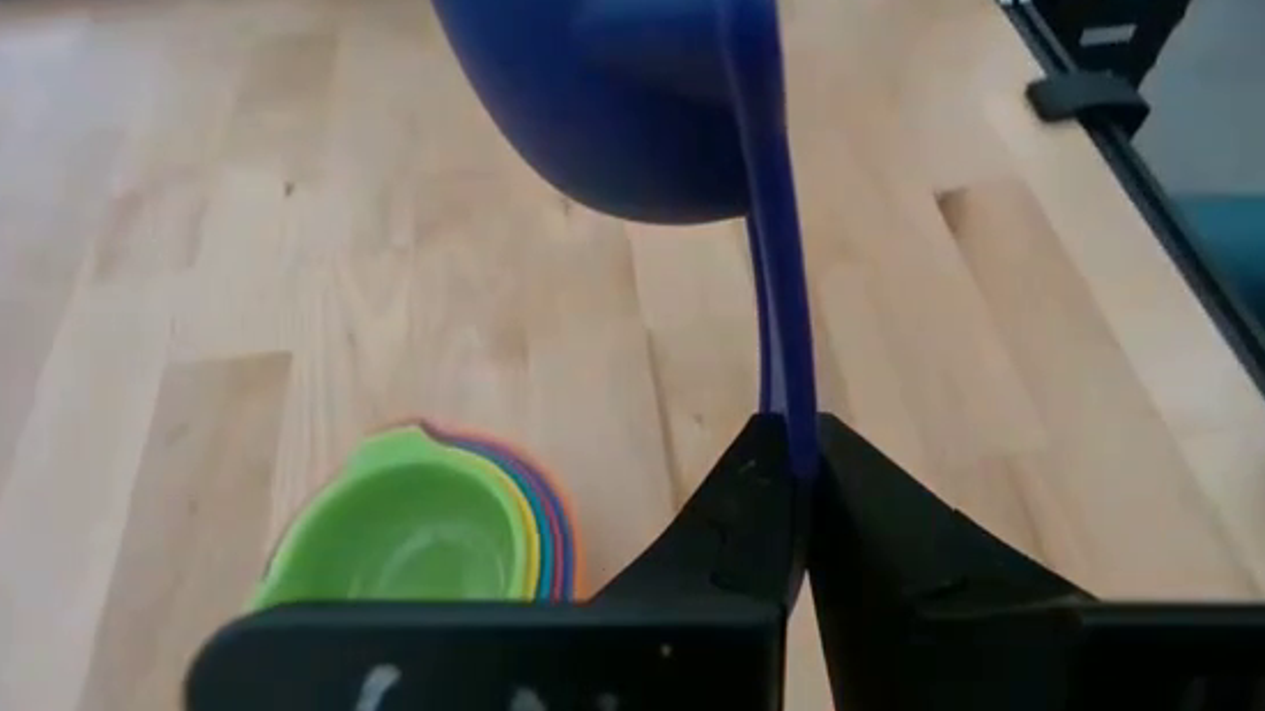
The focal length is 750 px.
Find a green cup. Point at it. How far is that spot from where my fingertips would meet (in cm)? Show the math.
Where the fingertips would meet: at (790, 459), depth ≈ 11.0 cm
Green cup: at (410, 530), depth ≈ 19.6 cm
Ahead = object depth − fingertip depth = 19.6 − 11.0 = 8.6 cm
Right of the fingertips ≈ -9.2 cm
Down from the fingertips ≈ 3.4 cm
Total distance = √(ahead² + right² + down²) = √(8.6² + (-9.2)² + 3.4²) = 13.0 cm
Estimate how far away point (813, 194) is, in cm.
33.9
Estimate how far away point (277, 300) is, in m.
0.30
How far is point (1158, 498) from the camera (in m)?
0.26
